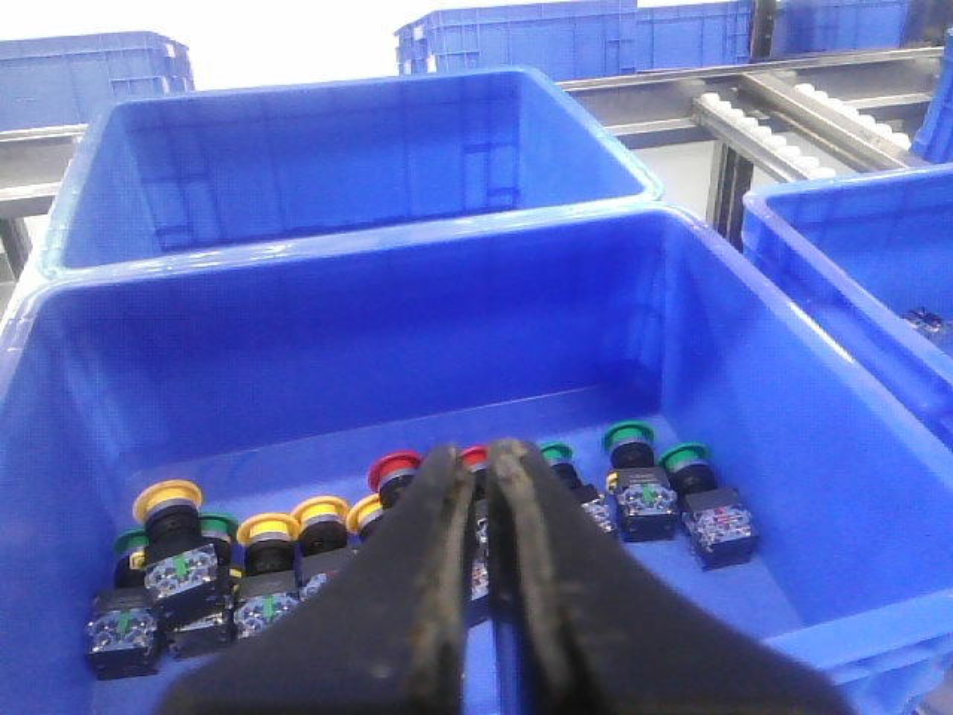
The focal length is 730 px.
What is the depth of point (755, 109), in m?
1.190
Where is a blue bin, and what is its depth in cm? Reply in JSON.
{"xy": [597, 37], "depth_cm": 151.8}
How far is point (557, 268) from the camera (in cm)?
51.4
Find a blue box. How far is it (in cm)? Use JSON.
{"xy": [194, 175], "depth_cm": 73.6}
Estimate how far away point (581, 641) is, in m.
0.066
